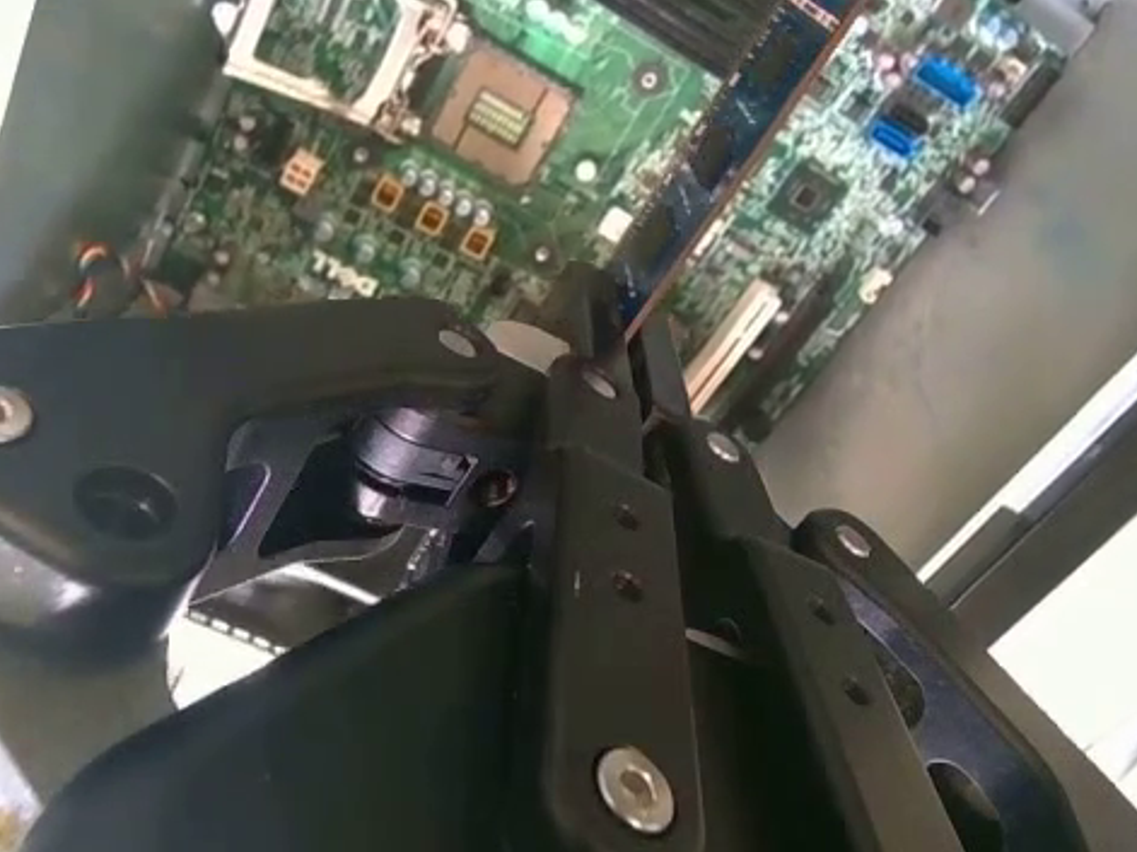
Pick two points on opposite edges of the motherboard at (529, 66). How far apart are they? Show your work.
Actual size ≈ 26.2 cm
Edge pixels: (239, 1), (995, 172)
Size in pixels = sqrt((995 - 239)^2 + (172 - 1)^2) = 775 px
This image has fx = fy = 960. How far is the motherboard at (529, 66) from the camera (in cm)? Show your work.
Depth = focal length * actual size / size in pixels = 960 * 26.2 / 775 = 32.5 cm
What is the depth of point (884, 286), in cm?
36.4
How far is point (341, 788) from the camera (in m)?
0.061
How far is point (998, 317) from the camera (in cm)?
30.1
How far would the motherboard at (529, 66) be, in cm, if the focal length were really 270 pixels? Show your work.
Depth = focal length * actual size / size in pixels = 270 * 26.2 / 775 = 9.1 cm
